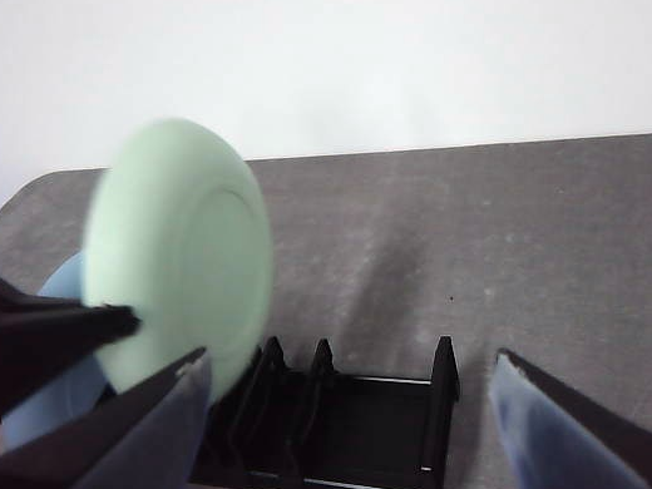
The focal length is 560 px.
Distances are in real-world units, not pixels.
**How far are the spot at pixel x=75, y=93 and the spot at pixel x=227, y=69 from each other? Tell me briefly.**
About 27.7 cm, straight-line.

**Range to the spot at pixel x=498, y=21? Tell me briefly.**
About 68.4 cm from the camera.

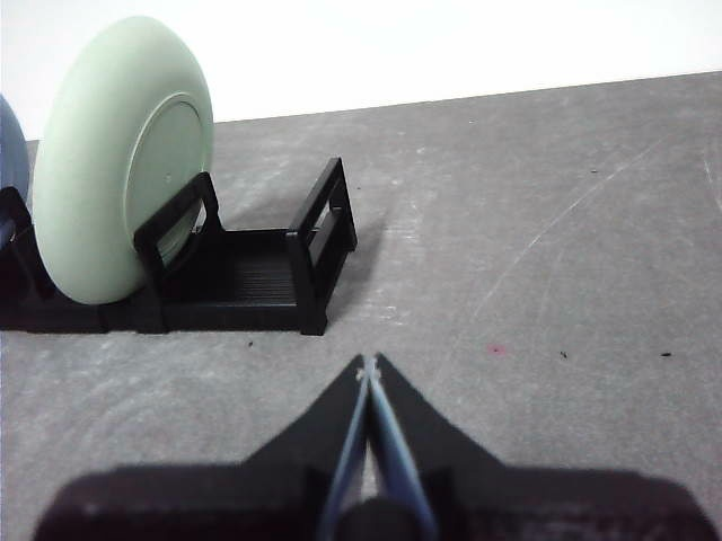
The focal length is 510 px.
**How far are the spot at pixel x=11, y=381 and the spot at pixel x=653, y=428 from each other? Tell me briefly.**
About 38.9 cm, straight-line.

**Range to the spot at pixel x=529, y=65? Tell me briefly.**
About 71.1 cm from the camera.

